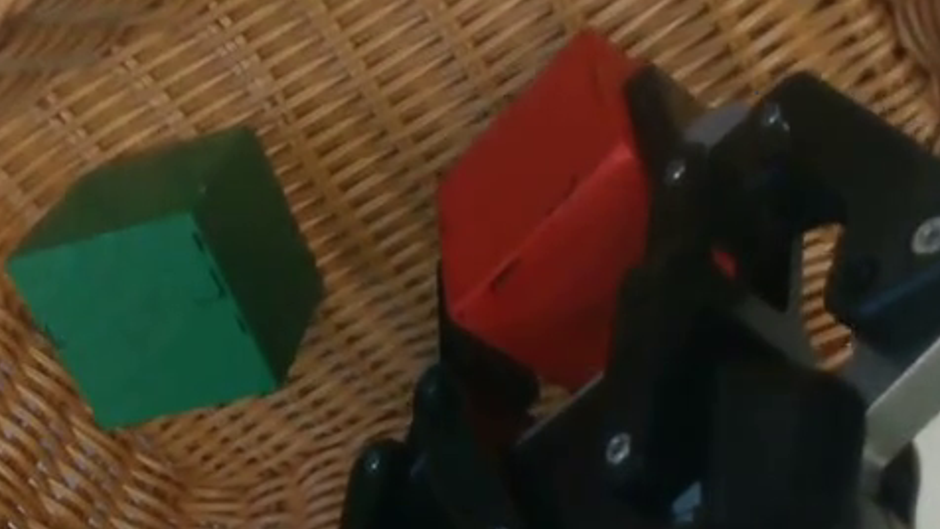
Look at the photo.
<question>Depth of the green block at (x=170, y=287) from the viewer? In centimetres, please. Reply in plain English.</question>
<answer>That's 26.9 centimeters.</answer>
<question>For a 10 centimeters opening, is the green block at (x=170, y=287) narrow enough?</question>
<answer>yes</answer>
